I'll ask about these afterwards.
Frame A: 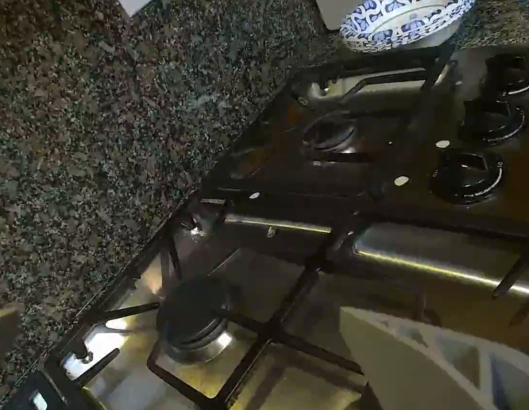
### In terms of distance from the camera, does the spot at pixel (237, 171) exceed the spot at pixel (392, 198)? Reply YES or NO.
YES

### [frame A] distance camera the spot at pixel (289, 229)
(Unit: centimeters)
48.8 centimetres

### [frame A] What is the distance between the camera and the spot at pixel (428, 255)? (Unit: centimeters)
40.8 centimetres

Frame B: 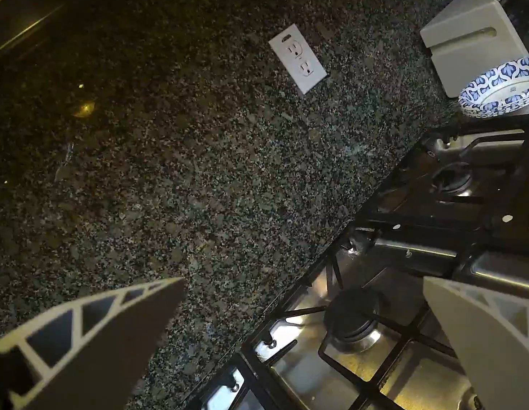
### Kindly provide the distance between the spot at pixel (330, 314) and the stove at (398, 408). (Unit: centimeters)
17.2 centimetres

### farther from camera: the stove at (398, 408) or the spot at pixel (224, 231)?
the spot at pixel (224, 231)

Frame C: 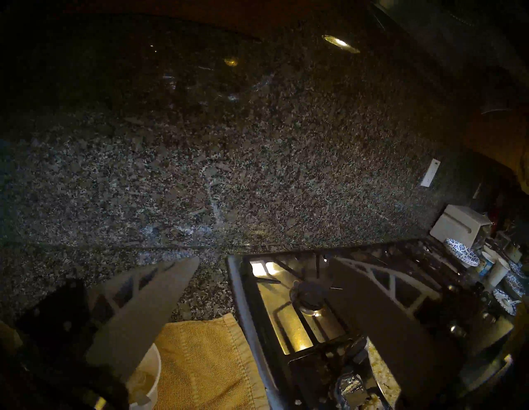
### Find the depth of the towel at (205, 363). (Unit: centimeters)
26.3 centimetres

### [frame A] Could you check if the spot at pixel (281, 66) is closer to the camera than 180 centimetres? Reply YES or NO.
YES

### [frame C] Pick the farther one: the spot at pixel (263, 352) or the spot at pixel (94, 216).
the spot at pixel (94, 216)

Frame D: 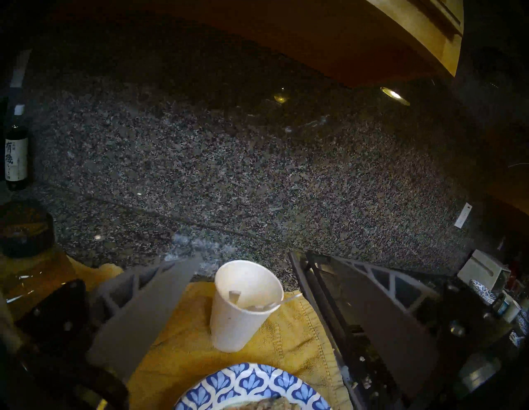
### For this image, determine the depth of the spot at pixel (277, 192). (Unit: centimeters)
53.5 centimetres

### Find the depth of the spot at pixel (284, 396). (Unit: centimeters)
20.0 centimetres

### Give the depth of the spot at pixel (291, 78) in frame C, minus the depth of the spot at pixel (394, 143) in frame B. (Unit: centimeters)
-36.6 centimetres

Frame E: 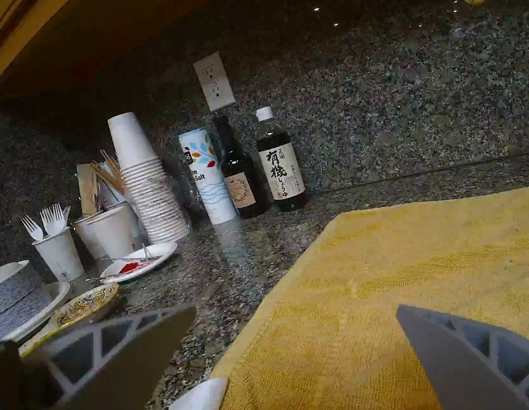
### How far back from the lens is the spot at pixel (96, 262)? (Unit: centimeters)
72.7 centimetres

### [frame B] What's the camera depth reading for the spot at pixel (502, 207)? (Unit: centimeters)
42.5 centimetres

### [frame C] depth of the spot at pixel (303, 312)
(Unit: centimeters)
37.1 centimetres

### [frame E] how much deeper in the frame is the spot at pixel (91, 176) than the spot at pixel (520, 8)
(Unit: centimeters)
40.5 centimetres

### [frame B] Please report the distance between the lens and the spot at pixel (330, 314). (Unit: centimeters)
48.3 centimetres

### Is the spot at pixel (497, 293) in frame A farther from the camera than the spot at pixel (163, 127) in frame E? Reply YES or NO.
NO

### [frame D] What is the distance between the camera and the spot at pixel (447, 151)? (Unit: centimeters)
57.6 centimetres

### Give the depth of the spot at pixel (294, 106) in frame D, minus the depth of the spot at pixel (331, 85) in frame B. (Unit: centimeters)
-20.1 centimetres

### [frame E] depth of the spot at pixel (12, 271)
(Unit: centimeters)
48.5 centimetres

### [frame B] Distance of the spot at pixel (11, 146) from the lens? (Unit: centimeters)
45.3 centimetres

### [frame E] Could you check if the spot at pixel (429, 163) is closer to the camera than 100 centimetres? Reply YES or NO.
YES

